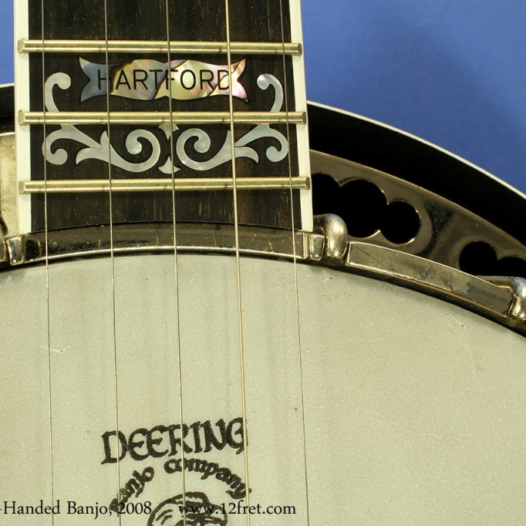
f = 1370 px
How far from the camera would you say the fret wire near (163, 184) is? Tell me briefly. Close to 242 mm.
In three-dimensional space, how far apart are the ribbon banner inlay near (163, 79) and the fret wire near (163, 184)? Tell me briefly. The distance is about 20 mm.
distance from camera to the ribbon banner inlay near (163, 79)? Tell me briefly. The depth is 246 mm.
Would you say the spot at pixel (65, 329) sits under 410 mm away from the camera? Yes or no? yes
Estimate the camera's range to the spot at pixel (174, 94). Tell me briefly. It's about 246 mm away.
